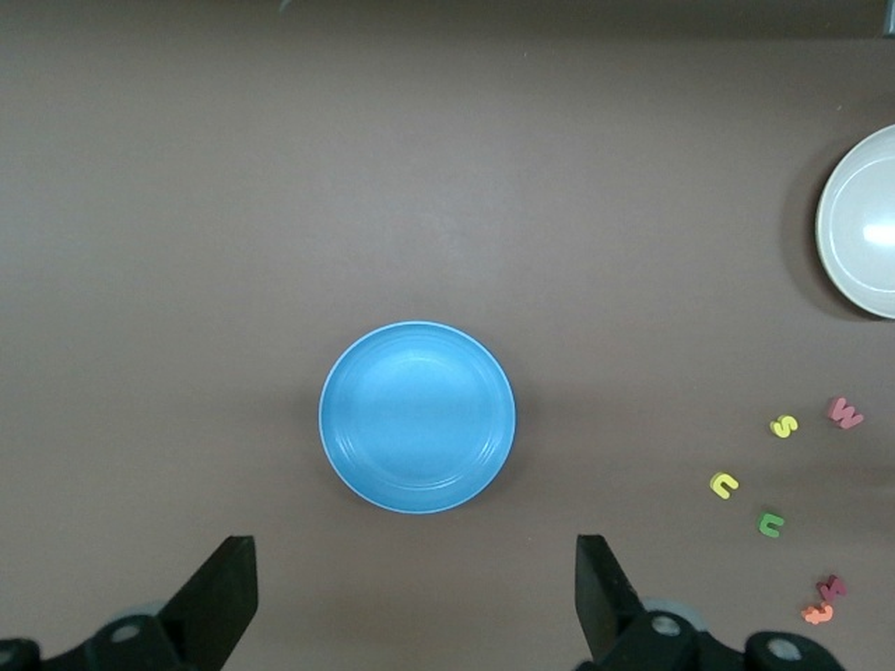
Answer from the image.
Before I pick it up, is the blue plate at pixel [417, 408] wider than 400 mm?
no
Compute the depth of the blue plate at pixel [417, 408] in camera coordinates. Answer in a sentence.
Relative to the camera, the blue plate at pixel [417, 408] sits at a depth of 56.4 cm.
